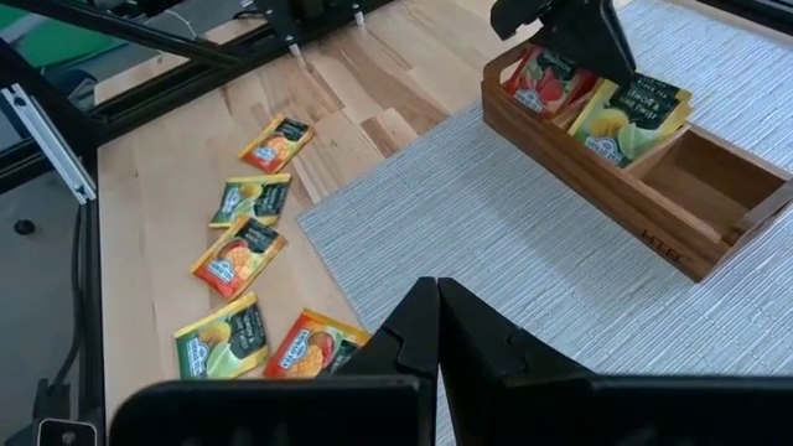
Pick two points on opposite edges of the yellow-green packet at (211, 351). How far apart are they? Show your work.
Physical span ≈ 7.8 cm
Endpoints: (179, 369), (263, 323)
Apparent span = sqrt((263 - 179)^2 + (369 - 323)^2) = 96 px
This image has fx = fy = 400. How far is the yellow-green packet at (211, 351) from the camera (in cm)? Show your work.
Depth = focal length * physical span / apparent span = 400 * 7.8 / 96 = 32.5 cm
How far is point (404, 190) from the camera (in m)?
0.39
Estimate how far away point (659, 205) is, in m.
0.28
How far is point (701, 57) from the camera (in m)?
0.41
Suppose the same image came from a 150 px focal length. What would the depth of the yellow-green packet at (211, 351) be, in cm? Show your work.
Depth = focal length * physical span / apparent span = 150 * 7.8 / 96 = 12.2 cm
